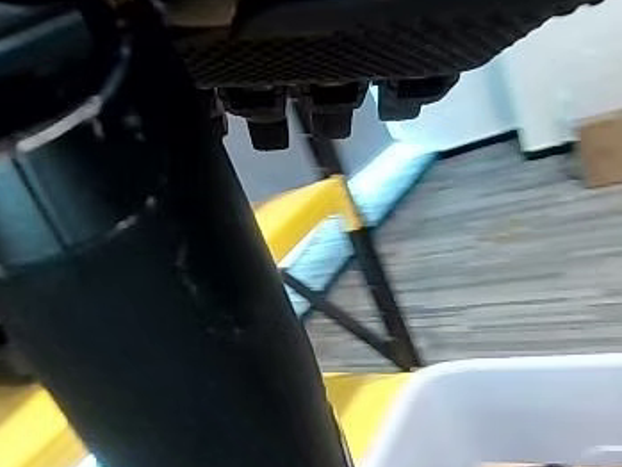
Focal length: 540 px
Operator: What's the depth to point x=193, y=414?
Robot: Roughly 6.4 cm from the viewpoint.
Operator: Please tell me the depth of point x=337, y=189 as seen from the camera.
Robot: The camera is 86.2 cm from point x=337, y=189.
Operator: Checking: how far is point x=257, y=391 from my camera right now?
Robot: About 6.7 cm.
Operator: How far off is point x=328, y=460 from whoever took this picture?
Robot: That's 8.1 cm.
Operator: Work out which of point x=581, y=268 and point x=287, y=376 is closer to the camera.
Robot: Point x=287, y=376, I think.
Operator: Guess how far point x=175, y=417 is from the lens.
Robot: 6.3 cm.
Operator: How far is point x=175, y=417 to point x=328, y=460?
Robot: Best guess: 2.9 cm.
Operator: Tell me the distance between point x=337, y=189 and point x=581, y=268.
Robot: Roughly 90.5 cm in a straight line.
